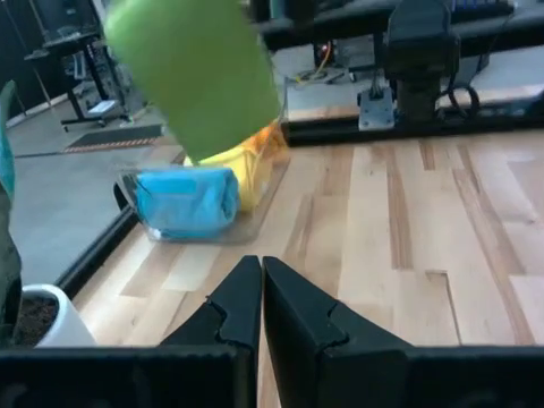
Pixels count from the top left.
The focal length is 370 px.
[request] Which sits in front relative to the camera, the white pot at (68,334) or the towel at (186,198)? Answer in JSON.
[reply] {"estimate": "white pot"}
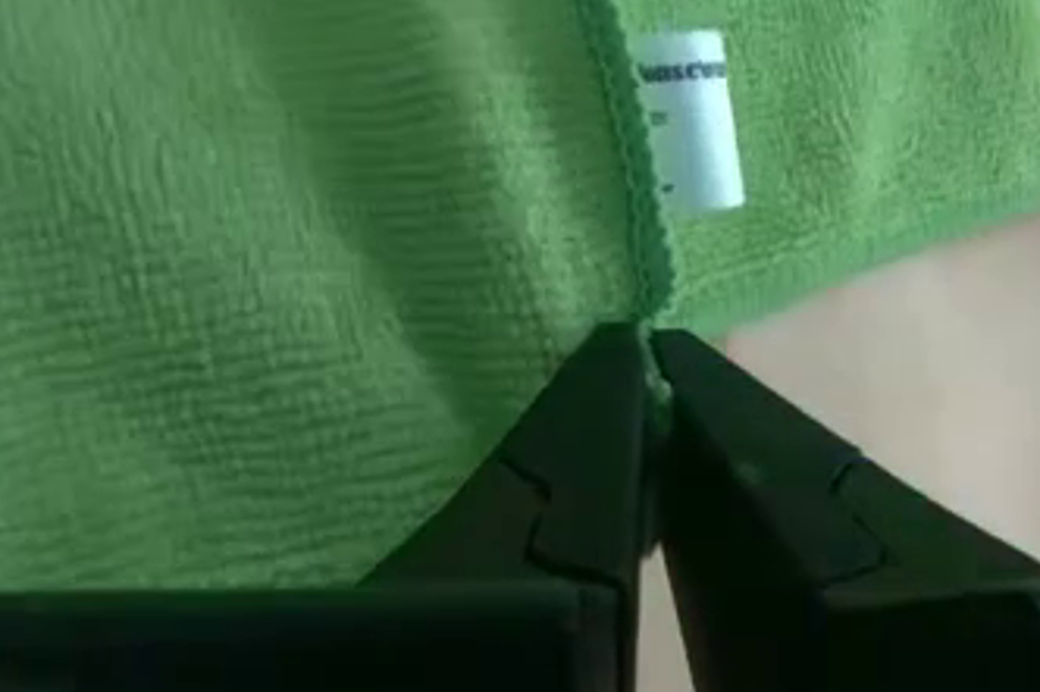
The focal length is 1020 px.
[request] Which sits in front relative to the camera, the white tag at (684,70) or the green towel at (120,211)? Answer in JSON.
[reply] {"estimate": "green towel"}
